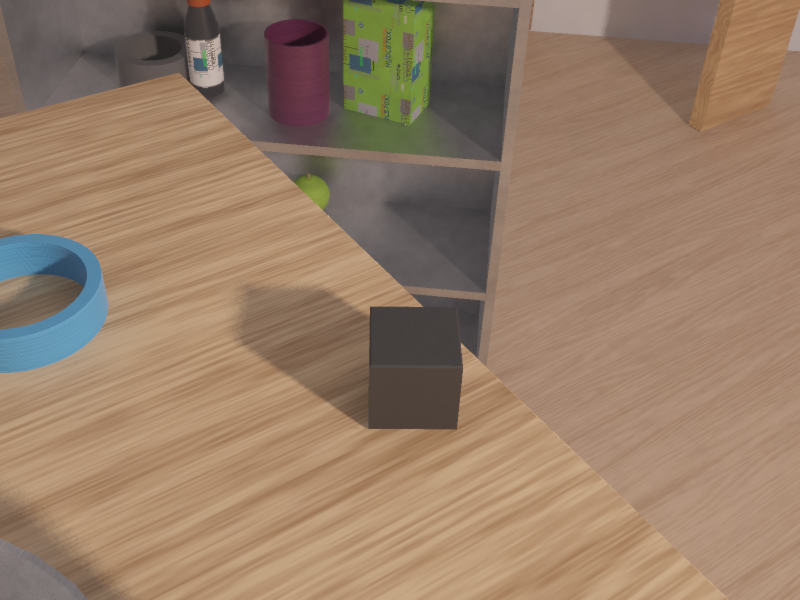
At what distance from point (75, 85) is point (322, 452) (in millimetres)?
1013

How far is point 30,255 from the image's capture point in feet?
1.864

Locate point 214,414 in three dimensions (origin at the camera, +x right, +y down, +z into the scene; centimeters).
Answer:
(-9.5, 5.9, 49.6)

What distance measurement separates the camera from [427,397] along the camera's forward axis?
0.477 metres

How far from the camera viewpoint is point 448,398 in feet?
1.567

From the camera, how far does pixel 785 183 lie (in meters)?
2.018

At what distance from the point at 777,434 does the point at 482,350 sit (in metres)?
0.476

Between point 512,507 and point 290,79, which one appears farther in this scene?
point 290,79

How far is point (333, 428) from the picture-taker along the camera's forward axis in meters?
0.491

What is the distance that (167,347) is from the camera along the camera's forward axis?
1.748ft

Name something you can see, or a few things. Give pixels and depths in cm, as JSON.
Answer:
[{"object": "block", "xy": [414, 368], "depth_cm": 46.4}]

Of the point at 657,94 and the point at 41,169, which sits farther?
the point at 657,94

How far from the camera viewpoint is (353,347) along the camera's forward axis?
1.764 ft

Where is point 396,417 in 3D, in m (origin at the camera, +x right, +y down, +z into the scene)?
(-0.002, 0.059, 0.486)

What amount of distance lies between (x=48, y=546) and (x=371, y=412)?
161 millimetres

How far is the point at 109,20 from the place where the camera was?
1.369 meters

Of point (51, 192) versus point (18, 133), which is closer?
point (51, 192)

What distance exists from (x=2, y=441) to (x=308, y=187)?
3.275 feet
